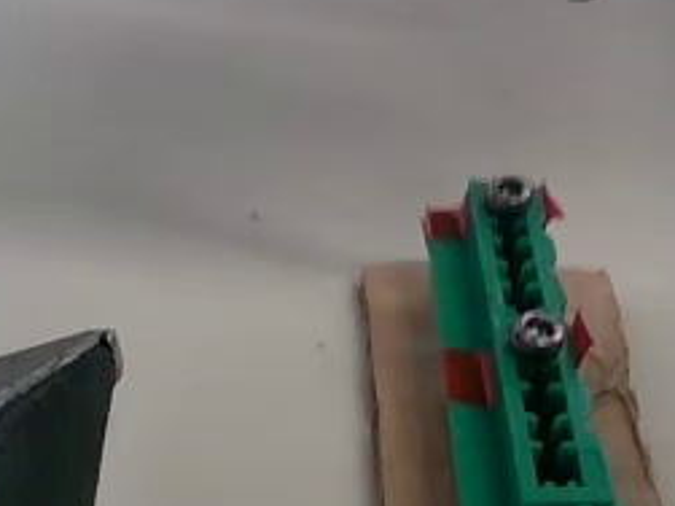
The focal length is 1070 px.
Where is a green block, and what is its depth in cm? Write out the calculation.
Pixel: (536, 491)
Edge pixels: (449, 420), (585, 385)
Span in the image = √((585 − 449)² + (420 − 385)²) = 140 px
Physical span ≈ 1.3 cm
Depth = focal length × physical span ÷ span in the image = 1070 × 1.3 ÷ 140 = 9.9 cm
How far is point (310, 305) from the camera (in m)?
0.128
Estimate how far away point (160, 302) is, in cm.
12.7
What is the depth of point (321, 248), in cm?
13.5
